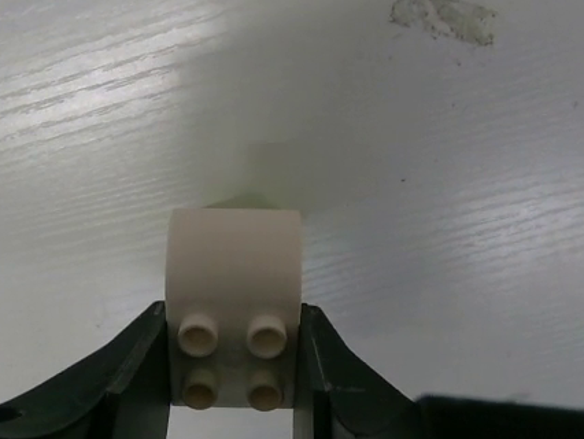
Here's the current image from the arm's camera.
Operator: How far is point x=126, y=89 from me, looking through this camera?
Robot: 15.9 cm
Operator: is the camera less than 10 cm away from point x=159, y=81
Answer yes or no.
Robot: no
Operator: How far from the camera would you say point x=476, y=302 is?
Robot: 19.2 cm
Operator: Point x=538, y=294 from point x=106, y=6, distance?
Robot: 16.7 cm
Operator: Using depth, how far is point x=439, y=111 from point x=126, y=89?
Robot: 9.3 cm
Operator: How far off is point x=333, y=236 from whoever took this picture?
Robot: 18.0 cm
Operator: Give me the range from the camera to point x=439, y=111.
Robot: 16.7 cm
Operator: Estimate the distance that separates point x=159, y=81 and point x=476, y=302.
Robot: 12.8 cm
